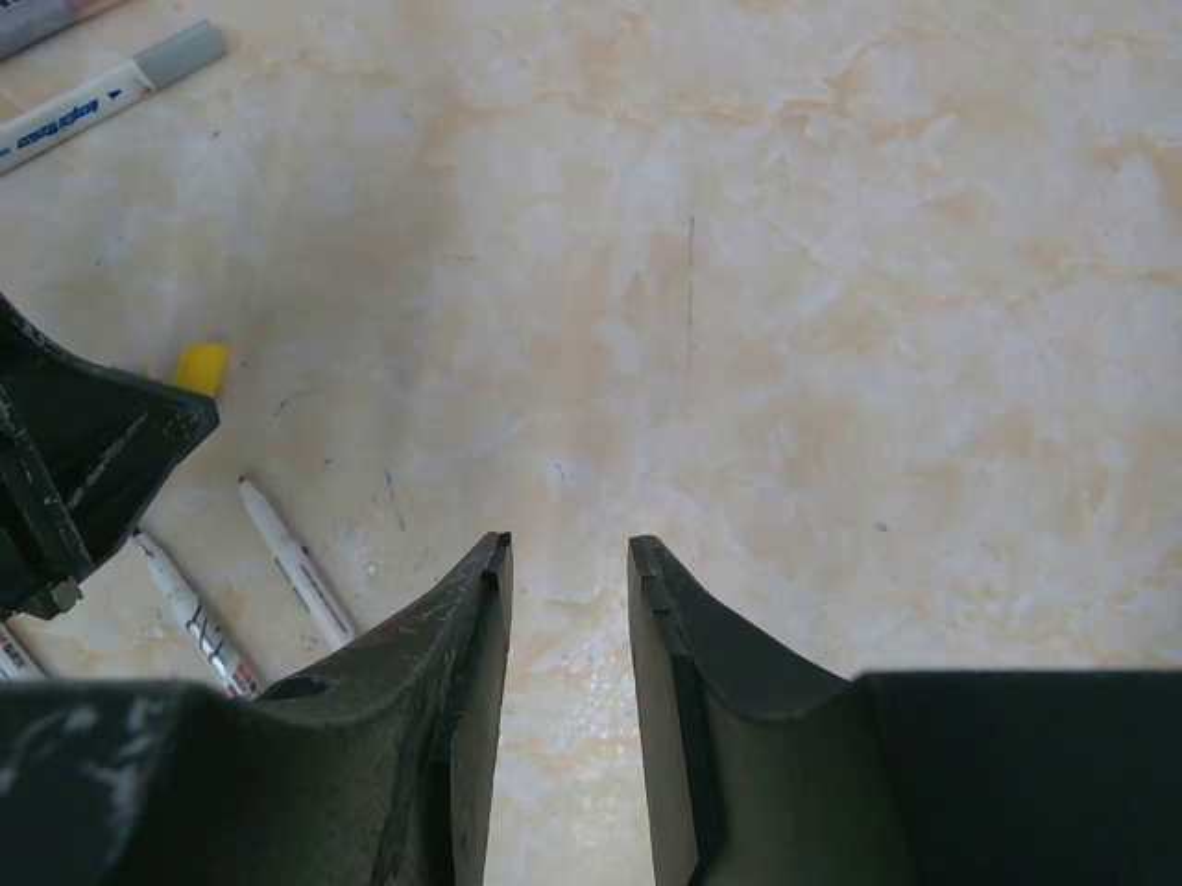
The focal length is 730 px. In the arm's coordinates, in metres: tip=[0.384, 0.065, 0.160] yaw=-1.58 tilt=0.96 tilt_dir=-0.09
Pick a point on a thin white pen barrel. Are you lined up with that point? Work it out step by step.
Thin white pen barrel: pixel (325, 610)
Where the gripper would land, going straight down: (536, 527)
Offset right in the picture ≈ -0.080 m
Offset up in the picture ≈ -0.032 m
Picture right, in the arm's axes = (cos(yaw), sin(yaw)) = (cos(-1.58), sin(-1.58)) = (-0.009, -1.000)
Picture up, in the arm's axes = (-sin(yaw), cos(yaw)) = (1.000, -0.009)
Move = offset right × picture right + offset up × picture up = -0.080 × (-0.009, -1.000) + (-0.032) × (1.000, -0.009) = (-0.031, 0.080) m
New position = tip + move = (0.384, 0.065) + (-0.031, 0.080) = (0.353, 0.145) m
Length of the move = √((-0.031)² + 0.080²) = 0.086 m
Lined up (within 0.02 m)? 0.086 ≥ 0.02, so no
